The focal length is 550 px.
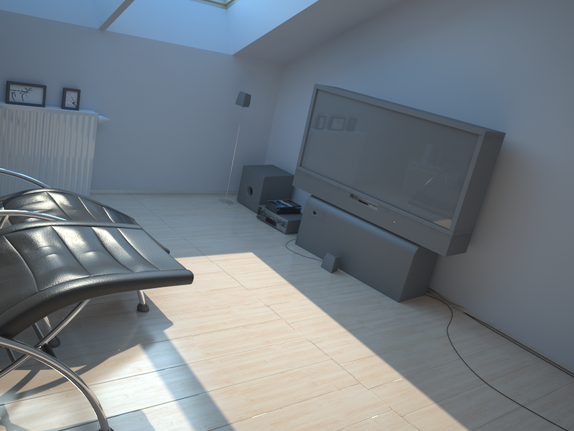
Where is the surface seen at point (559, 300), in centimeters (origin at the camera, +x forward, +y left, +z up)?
(384, -190, -59)

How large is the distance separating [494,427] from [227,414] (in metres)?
1.48

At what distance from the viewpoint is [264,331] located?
3.45 metres

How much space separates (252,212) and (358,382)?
2.93 metres

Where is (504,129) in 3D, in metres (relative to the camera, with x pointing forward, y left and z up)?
(4.13, -1.62, 0.64)

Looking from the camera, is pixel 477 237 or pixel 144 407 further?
pixel 477 237

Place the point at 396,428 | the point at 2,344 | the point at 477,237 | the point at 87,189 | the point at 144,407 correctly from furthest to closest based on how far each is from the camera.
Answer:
the point at 87,189 > the point at 477,237 > the point at 396,428 > the point at 144,407 > the point at 2,344

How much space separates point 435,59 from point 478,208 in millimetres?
1326

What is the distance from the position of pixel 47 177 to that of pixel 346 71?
2.93 m

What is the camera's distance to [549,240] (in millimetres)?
3882

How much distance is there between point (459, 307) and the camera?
445 centimetres

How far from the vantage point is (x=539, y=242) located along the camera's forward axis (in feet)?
12.9

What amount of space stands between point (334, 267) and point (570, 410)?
79.0 inches

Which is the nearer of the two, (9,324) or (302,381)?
(9,324)

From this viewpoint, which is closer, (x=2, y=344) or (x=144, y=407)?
(x=2, y=344)

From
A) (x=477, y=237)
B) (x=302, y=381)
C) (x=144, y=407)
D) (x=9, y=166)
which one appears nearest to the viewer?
(x=144, y=407)

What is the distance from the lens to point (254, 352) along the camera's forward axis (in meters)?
3.20

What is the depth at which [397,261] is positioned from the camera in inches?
171

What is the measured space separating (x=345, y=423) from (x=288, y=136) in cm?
385

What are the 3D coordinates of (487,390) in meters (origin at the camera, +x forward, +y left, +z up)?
(3.35, -1.23, -1.07)

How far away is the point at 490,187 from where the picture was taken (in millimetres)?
4224

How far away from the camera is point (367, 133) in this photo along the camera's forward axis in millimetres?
4541

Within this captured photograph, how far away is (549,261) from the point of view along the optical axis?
3884mm
